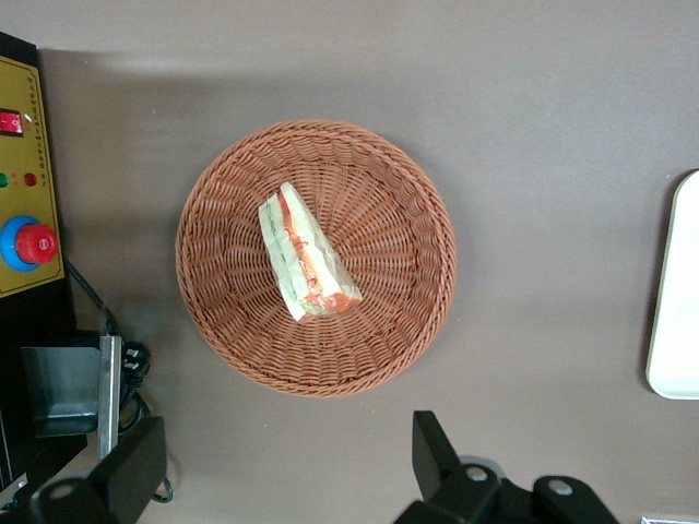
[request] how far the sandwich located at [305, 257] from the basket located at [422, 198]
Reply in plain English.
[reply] approx 5.1 inches
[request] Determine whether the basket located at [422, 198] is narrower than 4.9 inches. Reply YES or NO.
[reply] NO
